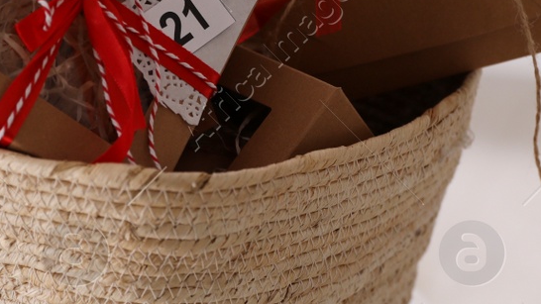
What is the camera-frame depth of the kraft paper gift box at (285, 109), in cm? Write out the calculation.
Edges: (190, 137), (371, 136)
Actual span parallel to the image plane ≈ 10.6 cm
Span in pixels = √((371 − 190)² + (137 − 136)²) = 181 px
Focal length ≈ 1260 px
Distance = focal length × actual span ÷ span in pixels = 1260 × 10.6 ÷ 181 = 73.8 cm
